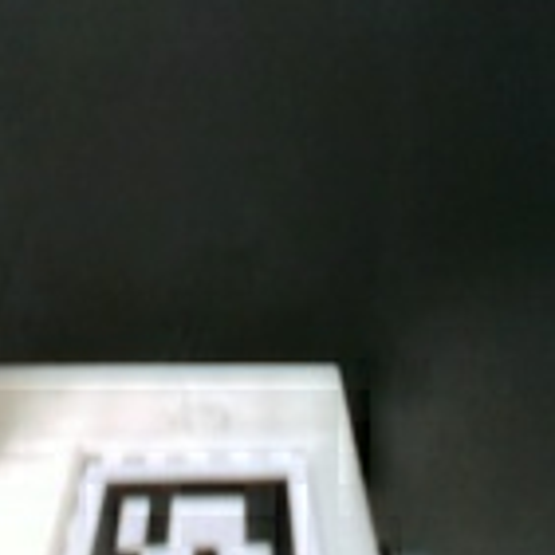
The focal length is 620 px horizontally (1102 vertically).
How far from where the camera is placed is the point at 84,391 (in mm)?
78

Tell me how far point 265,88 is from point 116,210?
24 millimetres

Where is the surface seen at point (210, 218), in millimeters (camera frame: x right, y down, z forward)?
(-10, -5, 90)

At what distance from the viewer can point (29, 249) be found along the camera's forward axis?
0.089 metres

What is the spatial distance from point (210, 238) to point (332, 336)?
0.066 feet

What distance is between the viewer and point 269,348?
9.3 centimetres

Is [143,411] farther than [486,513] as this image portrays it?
No

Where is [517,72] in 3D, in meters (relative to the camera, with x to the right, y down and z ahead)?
(0.033, -0.016, 0.088)

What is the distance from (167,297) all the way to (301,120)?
25 millimetres

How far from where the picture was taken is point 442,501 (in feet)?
0.322

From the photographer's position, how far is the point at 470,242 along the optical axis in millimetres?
91

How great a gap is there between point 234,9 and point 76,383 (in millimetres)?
35

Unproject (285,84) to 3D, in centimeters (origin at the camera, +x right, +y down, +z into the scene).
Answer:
(0.1, -1.5, 8.7)

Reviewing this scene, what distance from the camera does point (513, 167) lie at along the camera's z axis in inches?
3.54

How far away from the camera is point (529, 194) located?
0.091m

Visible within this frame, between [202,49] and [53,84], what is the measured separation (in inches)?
0.84

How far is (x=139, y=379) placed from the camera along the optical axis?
8.0cm

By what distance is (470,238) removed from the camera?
0.300 ft

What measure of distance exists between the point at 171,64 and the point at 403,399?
4.4 cm
